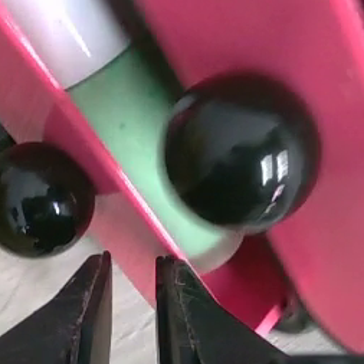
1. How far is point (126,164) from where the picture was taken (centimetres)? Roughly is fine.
15
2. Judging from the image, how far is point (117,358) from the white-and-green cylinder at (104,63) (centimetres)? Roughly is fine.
18
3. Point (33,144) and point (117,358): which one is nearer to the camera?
point (33,144)
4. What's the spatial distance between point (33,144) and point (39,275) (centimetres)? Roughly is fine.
12
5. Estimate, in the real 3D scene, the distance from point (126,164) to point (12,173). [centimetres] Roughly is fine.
3
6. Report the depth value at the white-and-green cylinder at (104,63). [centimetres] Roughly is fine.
14
